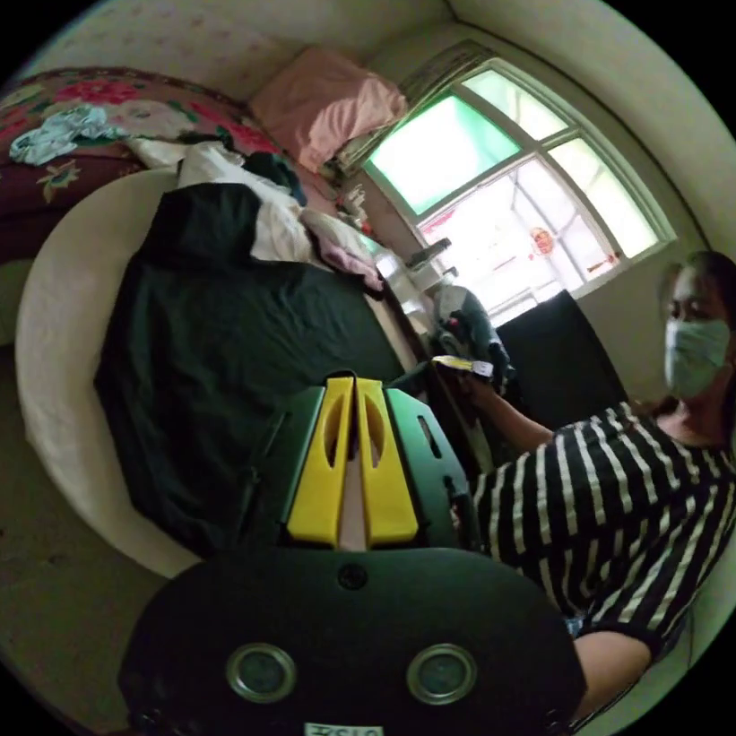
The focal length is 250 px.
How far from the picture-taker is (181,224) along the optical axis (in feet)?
1.04

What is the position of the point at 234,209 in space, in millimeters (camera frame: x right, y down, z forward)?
(-266, -328, 412)

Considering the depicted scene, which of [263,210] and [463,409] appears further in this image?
[463,409]

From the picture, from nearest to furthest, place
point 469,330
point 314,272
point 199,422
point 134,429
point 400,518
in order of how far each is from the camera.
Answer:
point 400,518 < point 134,429 < point 199,422 < point 314,272 < point 469,330

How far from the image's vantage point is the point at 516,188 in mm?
3119

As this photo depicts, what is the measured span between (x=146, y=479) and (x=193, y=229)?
0.40 metres

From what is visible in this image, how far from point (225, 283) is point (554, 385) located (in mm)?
1434

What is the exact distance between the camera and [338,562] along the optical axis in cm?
4.6

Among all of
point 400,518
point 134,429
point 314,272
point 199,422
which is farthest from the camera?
point 314,272

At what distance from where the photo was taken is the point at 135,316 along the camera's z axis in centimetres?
24.6

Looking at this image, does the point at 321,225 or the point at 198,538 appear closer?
the point at 198,538

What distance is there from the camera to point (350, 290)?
82.2 cm

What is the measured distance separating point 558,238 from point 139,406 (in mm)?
4650

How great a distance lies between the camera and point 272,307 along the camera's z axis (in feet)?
1.65

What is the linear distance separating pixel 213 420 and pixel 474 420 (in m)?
1.06

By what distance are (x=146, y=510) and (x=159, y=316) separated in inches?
10.39

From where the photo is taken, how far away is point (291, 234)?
1.924 feet

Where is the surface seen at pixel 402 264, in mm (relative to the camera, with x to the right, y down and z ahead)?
(204, -607, 1416)

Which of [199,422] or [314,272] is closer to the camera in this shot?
[199,422]

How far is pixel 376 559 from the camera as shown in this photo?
47 mm

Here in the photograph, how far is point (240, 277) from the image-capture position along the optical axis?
0.46 meters

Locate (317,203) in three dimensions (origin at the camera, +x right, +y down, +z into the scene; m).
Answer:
(-0.265, -0.915, 1.210)

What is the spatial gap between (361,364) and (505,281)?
394.4cm
